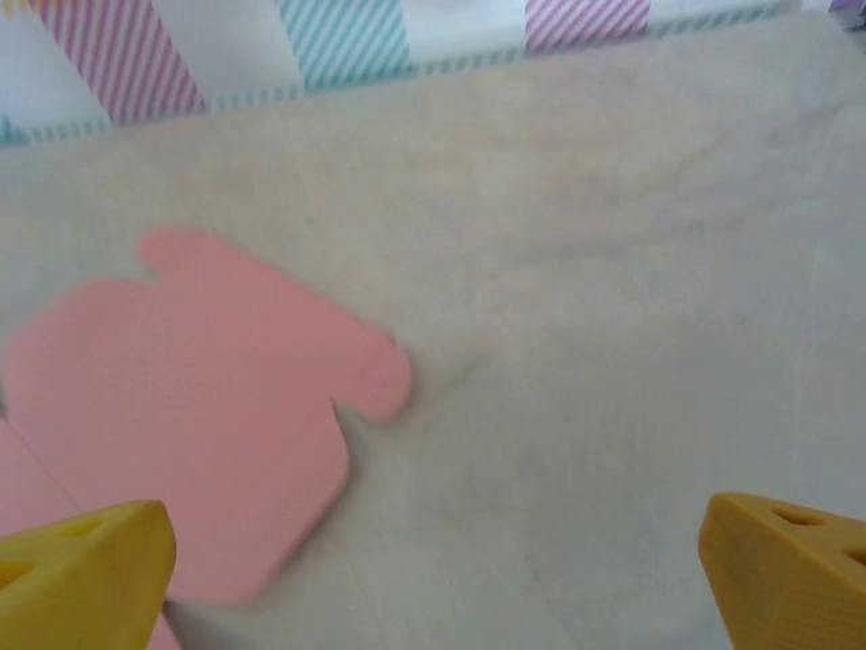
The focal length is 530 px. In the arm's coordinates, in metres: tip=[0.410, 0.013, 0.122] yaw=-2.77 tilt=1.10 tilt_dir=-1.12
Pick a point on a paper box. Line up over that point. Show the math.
Paper box: pixel (204, 408)
Going straight down, the gripper lands at: (483, 621)
Gap right in the image: about -0.127 m
Gap up in the image: about 0.093 m
Image right, in the arm's axes = (cos(yaw), sin(yaw)) = (cos(-2.77), sin(-2.77)) = (-0.932, -0.363)
Image up, in the arm's axes = (-sin(yaw), cos(yaw)) = (0.363, -0.932)
Move = gap right * image right + gap up * image up = -0.127 * (-0.932, -0.363) + 0.093 * (0.363, -0.932) = (0.152, -0.041) m
Target = tip + move = (0.410, 0.013) + (0.152, -0.041) = (0.562, -0.028) m
Length of the move = sqrt(0.152^2 + (-0.041)^2) = 0.157 m
Already lined up (within 0.02 m)? 0.157 >= 0.02, so no
